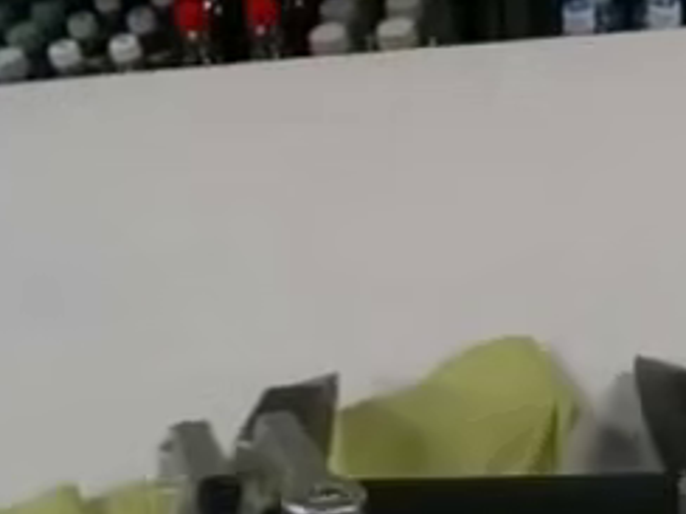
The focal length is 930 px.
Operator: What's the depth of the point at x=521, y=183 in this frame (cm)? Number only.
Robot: 29.5
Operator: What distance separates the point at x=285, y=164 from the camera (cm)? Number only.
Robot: 33.0
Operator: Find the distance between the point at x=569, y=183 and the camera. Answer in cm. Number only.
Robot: 29.0
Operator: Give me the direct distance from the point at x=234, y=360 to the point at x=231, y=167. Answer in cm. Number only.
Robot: 9.8
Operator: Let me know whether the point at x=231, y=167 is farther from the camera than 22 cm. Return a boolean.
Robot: True
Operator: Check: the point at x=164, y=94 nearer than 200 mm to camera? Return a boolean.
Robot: False
